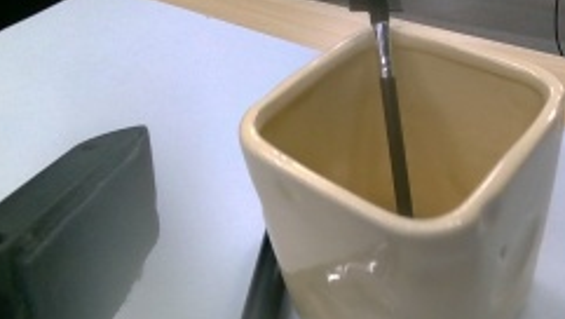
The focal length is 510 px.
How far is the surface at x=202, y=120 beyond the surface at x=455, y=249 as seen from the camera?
229 mm
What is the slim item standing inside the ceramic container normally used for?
It is a small brush, normally used for applying something such as makeup or paint.
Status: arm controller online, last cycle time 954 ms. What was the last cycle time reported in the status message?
The last cycle time was 954 ms.
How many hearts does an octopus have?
An octopus has three hearts.
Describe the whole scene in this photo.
A glossy, square-shaped ceramic cup stands on a pale surface with a thin brush inside it. A dark, blocky object pokes in from the left, and a dark rod-like object is partly hidden behind the cup. A strip of light wood-coloured surface is visible in the background.
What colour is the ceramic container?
Cream or pale beige
